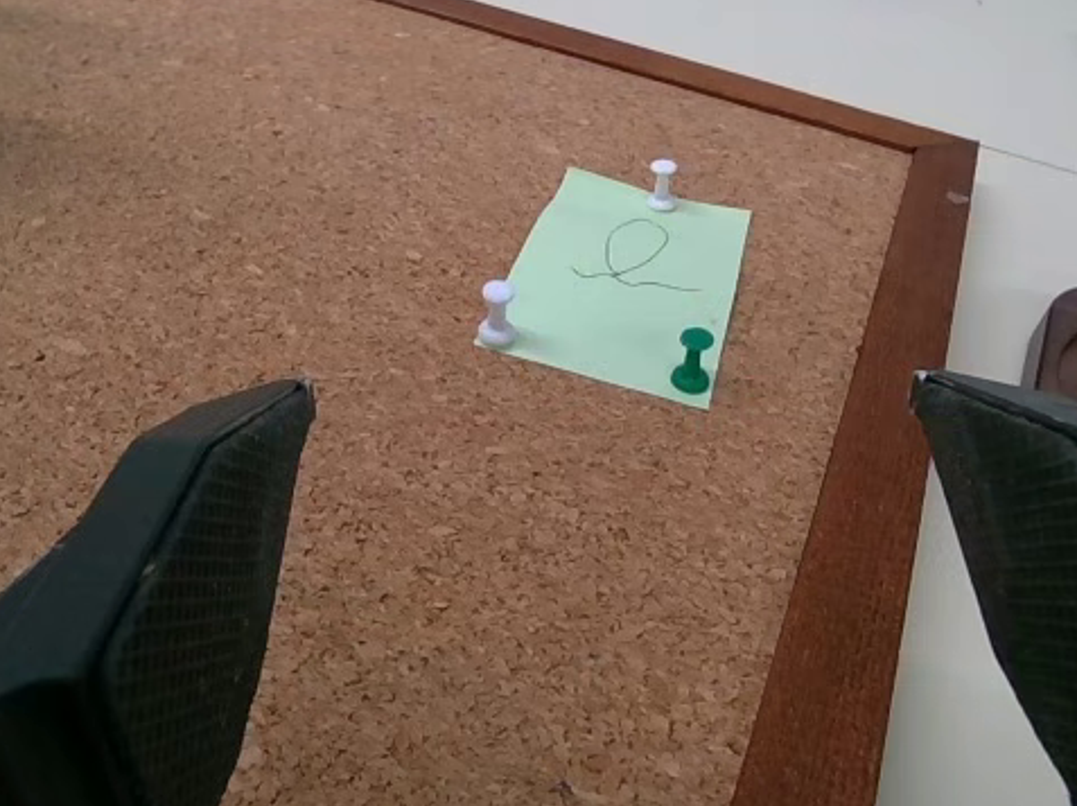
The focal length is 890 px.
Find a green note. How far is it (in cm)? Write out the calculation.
Position in the image: (615, 274)
Endpoints: (518, 258), (730, 311)
Span in the image = √((730 − 518)² + (311 − 258)²) = 219 px
Actual span ≈ 5.0 cm
Distance = focal length × actual span ÷ span in the image = 890 × 5.0 ÷ 219 = 20.3 cm
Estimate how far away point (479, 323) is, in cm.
19.1
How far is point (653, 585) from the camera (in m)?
0.146
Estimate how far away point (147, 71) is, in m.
0.261
